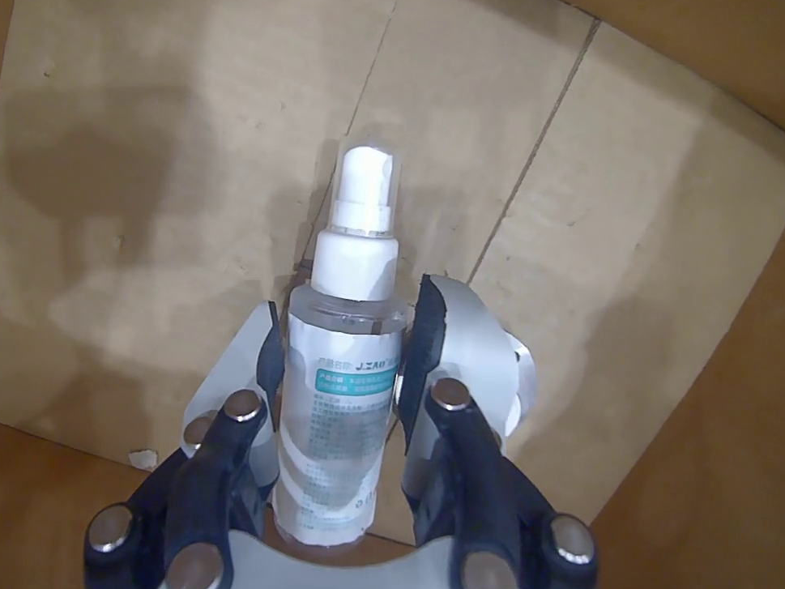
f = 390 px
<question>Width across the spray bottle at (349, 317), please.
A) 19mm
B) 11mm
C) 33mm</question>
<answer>C) 33mm</answer>
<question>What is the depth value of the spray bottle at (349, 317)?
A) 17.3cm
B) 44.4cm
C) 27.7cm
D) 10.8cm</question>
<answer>D) 10.8cm</answer>
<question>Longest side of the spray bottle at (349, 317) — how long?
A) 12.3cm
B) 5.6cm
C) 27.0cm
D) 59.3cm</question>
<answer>A) 12.3cm</answer>
